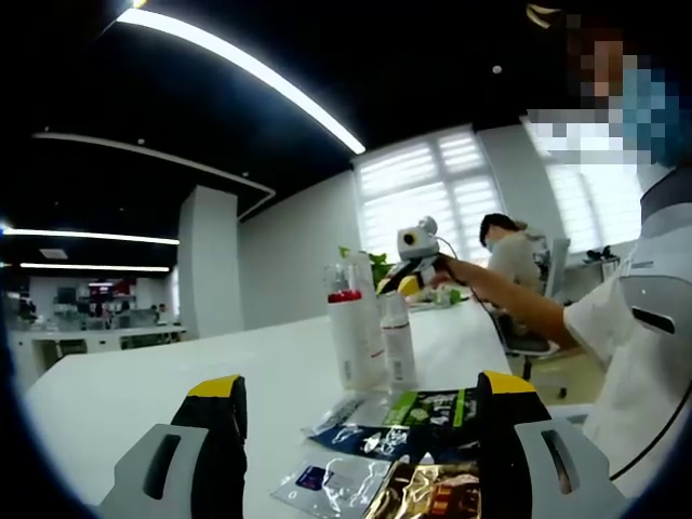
| the spot at pixel [323, 297]/the spot at pixel [385, 328] farther from lens | spot at pixel [323, 297] |
| lens-to-spot at pixel [468, 147] distance (feet) | 7.4 |
| camera-nearest of the spot at pixel [202, 276] and the spot at pixel [263, 401] | spot at pixel [263, 401] |
| viewer distance to the spot at pixel [350, 319] (feet) | 0.9 |
| viewer distance to the spot at pixel [277, 154] (feet) | 8.8 |
| direct distance the spot at pixel [323, 297]–the spot at pixel [202, 276] (feet) | 5.3 |
